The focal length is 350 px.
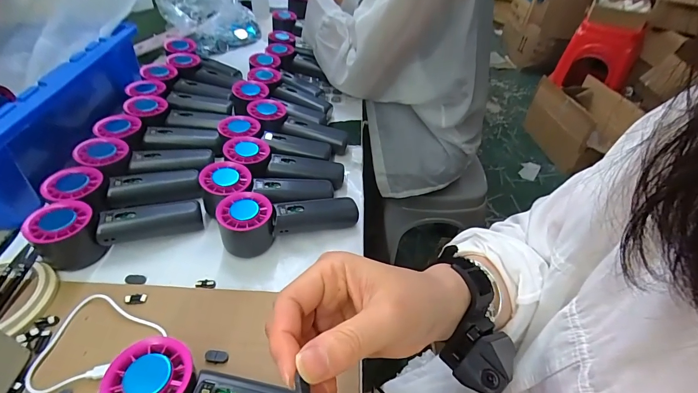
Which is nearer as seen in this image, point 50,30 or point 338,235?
point 338,235

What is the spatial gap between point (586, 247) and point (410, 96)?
0.470m

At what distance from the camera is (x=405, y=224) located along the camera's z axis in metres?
0.914

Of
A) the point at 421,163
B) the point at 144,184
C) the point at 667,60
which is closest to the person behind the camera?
the point at 144,184

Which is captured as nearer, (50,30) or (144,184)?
(144,184)

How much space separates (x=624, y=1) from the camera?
5.800 ft

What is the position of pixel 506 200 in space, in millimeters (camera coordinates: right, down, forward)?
(680, 18, 1522)

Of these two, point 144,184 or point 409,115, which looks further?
point 409,115

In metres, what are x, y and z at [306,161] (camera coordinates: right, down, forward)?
(-0.057, -0.047, 0.474)

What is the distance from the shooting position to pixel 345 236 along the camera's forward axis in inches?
16.93

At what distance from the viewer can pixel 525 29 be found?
2443 millimetres

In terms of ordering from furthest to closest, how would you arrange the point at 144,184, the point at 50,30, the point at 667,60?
the point at 667,60, the point at 50,30, the point at 144,184

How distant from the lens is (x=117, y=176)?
0.420 m

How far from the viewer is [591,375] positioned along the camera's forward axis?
0.212 metres

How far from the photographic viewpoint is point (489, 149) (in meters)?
1.818

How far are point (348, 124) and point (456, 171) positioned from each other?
0.304m

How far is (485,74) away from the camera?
66.8 cm

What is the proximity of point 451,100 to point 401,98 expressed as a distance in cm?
9.3

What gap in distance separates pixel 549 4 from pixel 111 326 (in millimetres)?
2903

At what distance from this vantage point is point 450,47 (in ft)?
1.995

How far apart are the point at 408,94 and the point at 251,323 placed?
49.6 centimetres

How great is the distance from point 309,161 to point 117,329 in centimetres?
27.8

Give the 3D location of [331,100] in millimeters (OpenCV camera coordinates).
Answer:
(-33, -183, 667)
